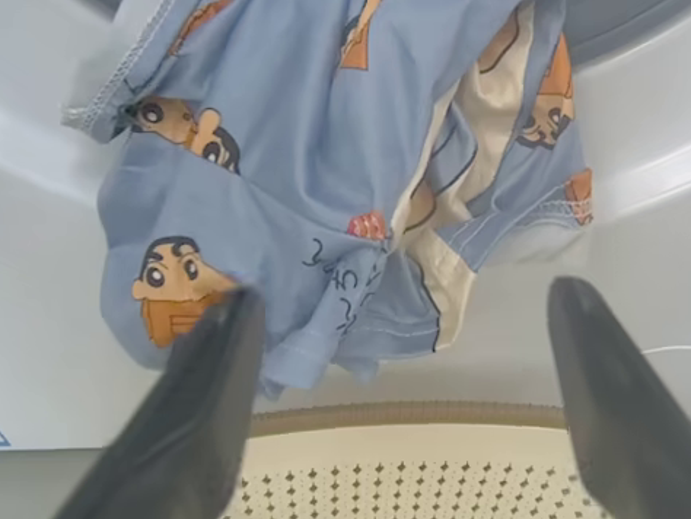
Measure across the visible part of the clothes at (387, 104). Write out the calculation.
Physical span ≈ 15.5 cm
Edges: (116, 159), (571, 68)
Span in the image = sqrt((571 - 116)^2 + (159 - 68)^2) = 464 px
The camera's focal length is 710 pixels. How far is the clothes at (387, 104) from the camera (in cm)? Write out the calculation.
Distance = focal length * physical span / span in the image = 710 * 15.5 / 464 = 23.7 cm
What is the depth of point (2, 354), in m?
0.340
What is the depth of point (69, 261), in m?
0.296
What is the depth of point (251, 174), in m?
0.217
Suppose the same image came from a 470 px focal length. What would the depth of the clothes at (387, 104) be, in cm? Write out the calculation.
Distance = focal length * physical span / span in the image = 470 * 15.5 / 464 = 15.7 cm
